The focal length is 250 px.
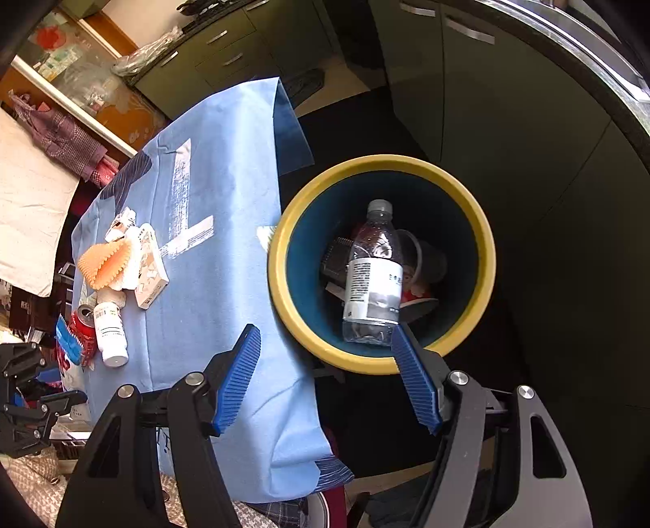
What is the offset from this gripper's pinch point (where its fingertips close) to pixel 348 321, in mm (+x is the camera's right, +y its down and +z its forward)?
(26, 21, 137)

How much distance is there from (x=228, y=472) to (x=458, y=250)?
13.42 inches

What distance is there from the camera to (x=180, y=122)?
330 mm

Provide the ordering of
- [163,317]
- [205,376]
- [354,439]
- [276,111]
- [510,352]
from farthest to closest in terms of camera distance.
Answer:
[354,439] > [510,352] > [276,111] > [163,317] > [205,376]

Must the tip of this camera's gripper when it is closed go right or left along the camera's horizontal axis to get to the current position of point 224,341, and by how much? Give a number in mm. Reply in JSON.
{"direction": "left", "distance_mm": 90}

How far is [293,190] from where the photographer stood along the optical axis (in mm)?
1085

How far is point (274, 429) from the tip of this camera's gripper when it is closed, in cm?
12.8

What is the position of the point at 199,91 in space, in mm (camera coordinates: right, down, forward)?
(-859, -1224, 1255)

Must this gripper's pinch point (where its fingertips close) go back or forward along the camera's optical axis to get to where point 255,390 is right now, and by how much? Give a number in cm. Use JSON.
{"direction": "forward", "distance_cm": 6.3}

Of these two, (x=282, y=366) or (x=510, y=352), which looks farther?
(x=510, y=352)

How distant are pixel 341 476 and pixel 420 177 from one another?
16.74 inches

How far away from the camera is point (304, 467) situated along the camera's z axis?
8.87 inches

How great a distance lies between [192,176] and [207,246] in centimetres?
12.6

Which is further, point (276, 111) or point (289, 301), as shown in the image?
point (276, 111)

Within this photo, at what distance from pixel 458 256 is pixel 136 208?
490 mm

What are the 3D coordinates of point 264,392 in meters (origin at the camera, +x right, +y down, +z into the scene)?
(-0.052, 0.109, 0.197)

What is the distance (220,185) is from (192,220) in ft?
0.175

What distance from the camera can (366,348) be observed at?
0.240 metres

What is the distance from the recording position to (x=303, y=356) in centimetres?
25.2

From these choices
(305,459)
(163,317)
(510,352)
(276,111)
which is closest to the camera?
(305,459)

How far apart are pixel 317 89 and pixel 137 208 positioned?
1.479 m

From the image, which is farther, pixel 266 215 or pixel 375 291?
pixel 266 215

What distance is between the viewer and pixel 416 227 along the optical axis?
323mm

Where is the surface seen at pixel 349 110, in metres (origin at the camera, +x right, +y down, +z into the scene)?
(0.140, -0.838, 1.135)

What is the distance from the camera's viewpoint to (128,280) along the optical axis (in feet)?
0.817

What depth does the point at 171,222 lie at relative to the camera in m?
0.279

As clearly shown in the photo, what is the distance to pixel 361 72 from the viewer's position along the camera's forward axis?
1041mm
